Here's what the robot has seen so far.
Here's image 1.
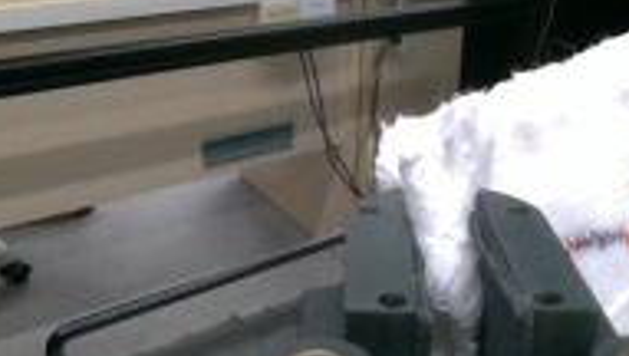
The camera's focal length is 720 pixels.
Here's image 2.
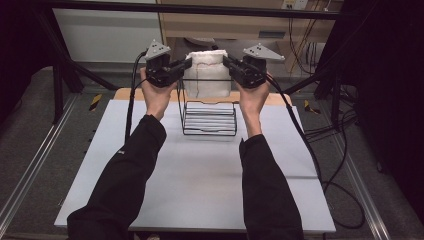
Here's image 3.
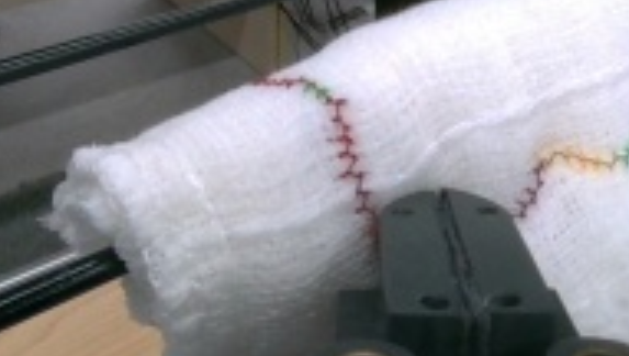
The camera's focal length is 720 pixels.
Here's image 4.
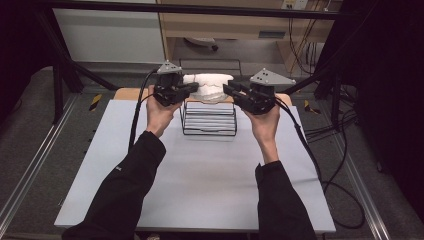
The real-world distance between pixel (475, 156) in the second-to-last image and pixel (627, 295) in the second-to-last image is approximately 0.1 feet.
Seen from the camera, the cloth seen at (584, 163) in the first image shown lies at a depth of 0.5 feet.
